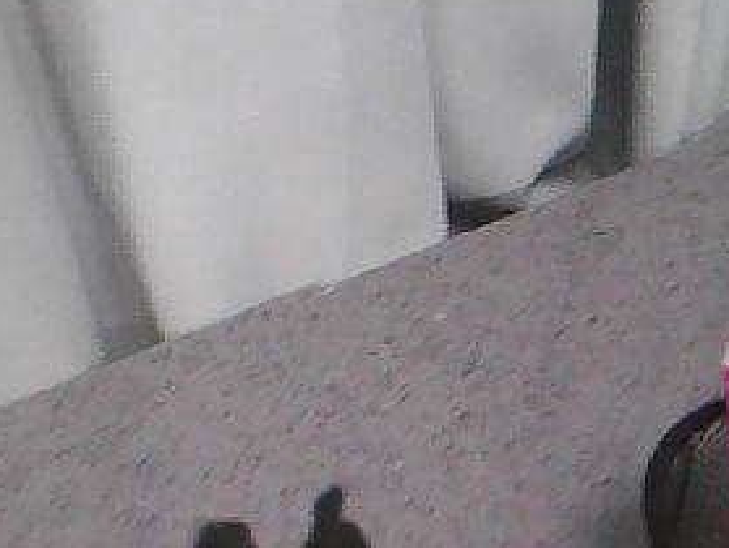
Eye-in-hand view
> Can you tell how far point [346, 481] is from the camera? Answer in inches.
16.5 inches.
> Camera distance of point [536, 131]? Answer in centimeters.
56.4 centimeters.
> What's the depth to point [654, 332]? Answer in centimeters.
47.8 centimeters.
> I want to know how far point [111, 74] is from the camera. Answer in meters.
0.395 meters.
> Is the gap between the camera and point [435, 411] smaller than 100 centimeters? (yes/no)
Yes.
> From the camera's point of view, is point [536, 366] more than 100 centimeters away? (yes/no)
No.
